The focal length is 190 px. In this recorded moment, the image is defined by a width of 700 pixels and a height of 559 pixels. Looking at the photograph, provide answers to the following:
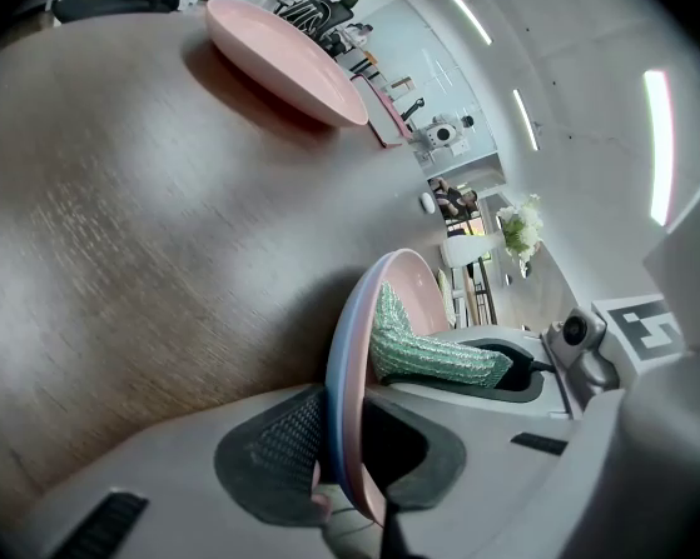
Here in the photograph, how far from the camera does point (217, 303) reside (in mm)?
75

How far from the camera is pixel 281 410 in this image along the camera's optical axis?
68 millimetres

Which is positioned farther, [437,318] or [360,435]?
[437,318]

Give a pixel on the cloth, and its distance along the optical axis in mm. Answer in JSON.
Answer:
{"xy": [430, 354], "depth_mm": 89}

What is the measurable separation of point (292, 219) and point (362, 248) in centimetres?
8.3

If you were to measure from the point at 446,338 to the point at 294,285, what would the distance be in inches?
4.08

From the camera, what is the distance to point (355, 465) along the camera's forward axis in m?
0.070

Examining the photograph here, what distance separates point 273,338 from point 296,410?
3.9cm

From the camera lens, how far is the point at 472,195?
252.6cm

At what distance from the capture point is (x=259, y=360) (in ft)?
0.274

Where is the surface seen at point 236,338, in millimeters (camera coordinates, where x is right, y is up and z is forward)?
(-53, -27, 78)

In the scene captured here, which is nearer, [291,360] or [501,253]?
[291,360]

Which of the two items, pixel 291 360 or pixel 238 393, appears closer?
pixel 238 393

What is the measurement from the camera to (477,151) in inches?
140.57

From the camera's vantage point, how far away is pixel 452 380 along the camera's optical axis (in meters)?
0.083

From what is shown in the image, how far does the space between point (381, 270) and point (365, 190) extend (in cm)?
15.5

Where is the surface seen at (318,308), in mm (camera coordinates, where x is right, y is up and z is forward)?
(-21, -19, 125)

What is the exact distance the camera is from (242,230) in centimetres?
9.4
